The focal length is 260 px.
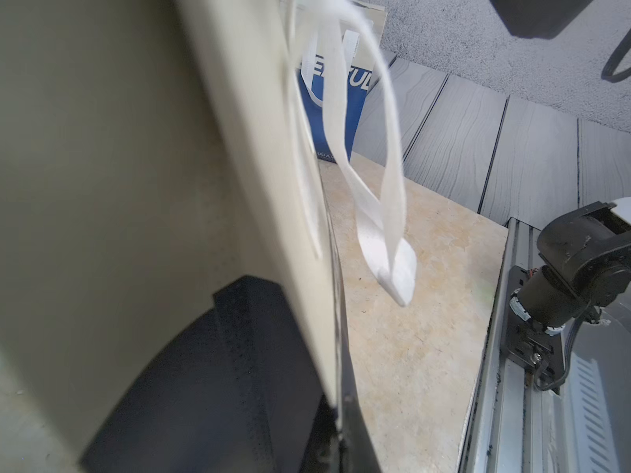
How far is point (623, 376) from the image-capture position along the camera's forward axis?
12.28 inches

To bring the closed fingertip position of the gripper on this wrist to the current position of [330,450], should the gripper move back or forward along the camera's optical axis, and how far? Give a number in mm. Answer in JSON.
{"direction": "back", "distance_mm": 29}

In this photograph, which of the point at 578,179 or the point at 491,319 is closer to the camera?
the point at 491,319

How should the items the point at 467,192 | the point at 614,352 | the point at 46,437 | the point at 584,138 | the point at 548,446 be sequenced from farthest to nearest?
the point at 467,192 → the point at 584,138 → the point at 614,352 → the point at 548,446 → the point at 46,437

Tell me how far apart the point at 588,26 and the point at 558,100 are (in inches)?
4.04

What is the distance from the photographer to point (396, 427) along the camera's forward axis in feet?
0.751

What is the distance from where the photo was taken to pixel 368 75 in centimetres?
51.3

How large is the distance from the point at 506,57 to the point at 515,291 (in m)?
0.420

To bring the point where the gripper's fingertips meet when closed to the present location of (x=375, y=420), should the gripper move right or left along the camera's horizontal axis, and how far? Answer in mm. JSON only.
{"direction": "right", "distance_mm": 49}

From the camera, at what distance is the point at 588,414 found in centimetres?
26.7

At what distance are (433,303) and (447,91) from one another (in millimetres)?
469

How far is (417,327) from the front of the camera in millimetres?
318

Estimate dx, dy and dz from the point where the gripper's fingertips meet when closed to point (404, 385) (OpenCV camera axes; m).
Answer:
(0.086, 0.089, 0.168)

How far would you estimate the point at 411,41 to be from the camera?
58.0 cm

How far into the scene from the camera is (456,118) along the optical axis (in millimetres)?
593

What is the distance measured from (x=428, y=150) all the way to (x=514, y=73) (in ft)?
0.679

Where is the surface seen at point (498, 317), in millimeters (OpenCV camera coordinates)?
(256, 107, 352)

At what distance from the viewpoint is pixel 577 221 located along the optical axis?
27.8 cm

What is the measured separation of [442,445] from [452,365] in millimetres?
86

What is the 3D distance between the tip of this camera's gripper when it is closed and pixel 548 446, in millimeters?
297

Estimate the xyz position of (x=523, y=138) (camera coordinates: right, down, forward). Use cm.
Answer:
(43.2, -19.0, 53.3)

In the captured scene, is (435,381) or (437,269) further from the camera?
(437,269)

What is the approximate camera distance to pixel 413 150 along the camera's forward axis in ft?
2.221

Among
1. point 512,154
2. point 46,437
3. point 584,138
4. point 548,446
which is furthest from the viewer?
point 512,154

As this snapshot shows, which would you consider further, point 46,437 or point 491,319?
point 491,319

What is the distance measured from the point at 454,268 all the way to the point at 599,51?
0.415 m

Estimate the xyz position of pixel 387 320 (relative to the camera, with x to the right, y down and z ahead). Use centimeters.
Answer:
(9.0, 9.7, 31.8)
